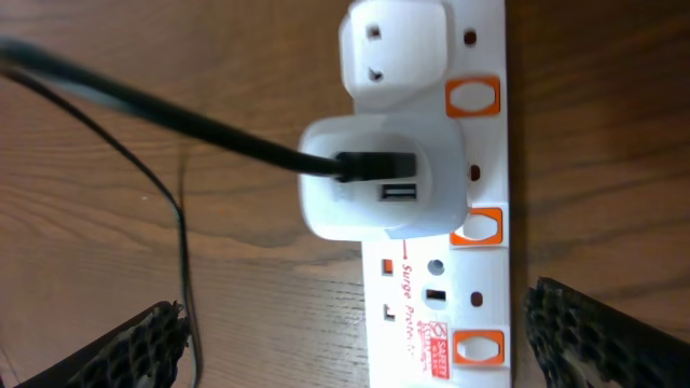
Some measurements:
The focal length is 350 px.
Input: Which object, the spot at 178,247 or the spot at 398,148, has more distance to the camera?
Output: spot at 178,247
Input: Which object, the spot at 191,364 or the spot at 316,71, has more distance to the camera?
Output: spot at 191,364
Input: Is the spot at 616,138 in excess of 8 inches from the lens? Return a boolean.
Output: false
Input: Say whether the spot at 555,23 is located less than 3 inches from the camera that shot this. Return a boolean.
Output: false
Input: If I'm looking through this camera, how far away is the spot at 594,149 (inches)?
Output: 5.7
